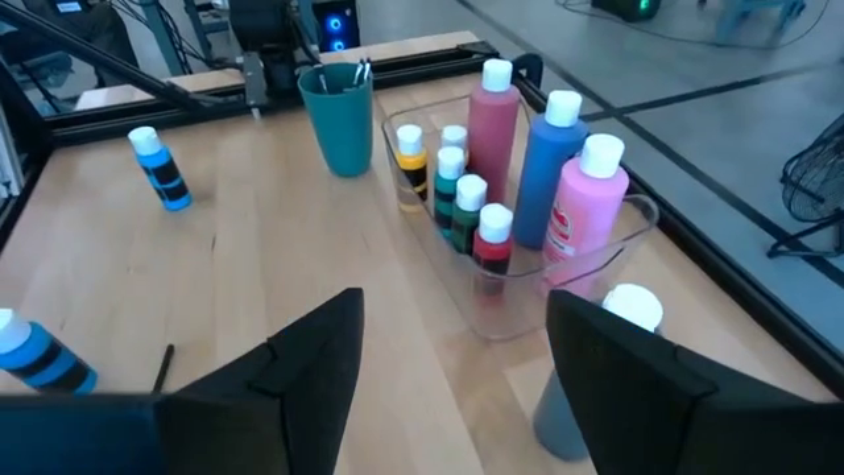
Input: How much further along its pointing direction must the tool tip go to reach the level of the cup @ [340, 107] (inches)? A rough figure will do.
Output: Approximately 16 in.
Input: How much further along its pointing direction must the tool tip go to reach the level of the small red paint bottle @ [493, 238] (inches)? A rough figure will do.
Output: Approximately 9 in.
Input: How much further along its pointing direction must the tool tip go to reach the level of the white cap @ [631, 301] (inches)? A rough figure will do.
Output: Approximately 4 in.
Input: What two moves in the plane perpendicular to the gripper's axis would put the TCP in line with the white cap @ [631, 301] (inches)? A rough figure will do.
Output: 4 in right, then 2 in down.
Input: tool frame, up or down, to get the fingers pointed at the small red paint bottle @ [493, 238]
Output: Down.
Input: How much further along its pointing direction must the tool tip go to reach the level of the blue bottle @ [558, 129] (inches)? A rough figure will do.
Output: Approximately 11 in.
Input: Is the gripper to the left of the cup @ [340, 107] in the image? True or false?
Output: False.
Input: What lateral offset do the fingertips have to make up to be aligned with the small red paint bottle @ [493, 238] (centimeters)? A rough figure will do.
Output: 5 cm right.
